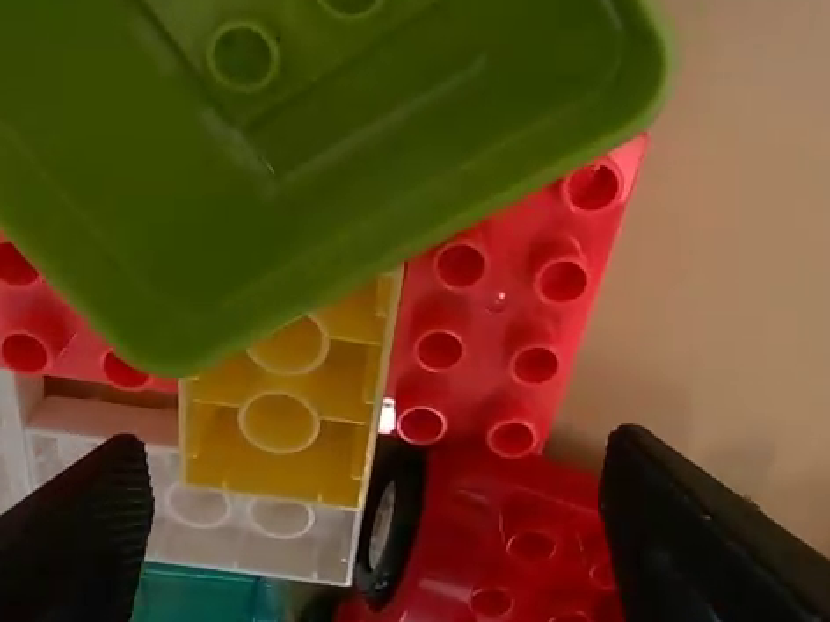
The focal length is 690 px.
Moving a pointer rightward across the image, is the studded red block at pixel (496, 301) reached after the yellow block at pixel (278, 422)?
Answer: yes
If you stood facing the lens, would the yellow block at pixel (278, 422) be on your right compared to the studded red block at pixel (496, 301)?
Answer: yes
